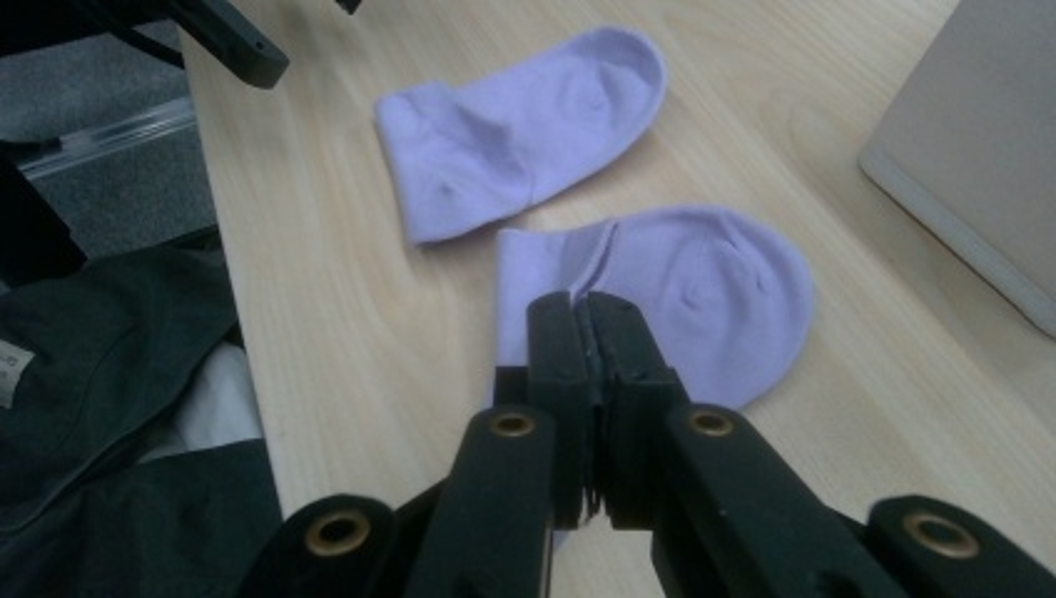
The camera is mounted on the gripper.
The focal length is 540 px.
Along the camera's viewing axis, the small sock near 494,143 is 23 centimetres out.
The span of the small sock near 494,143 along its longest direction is 12 centimetres.
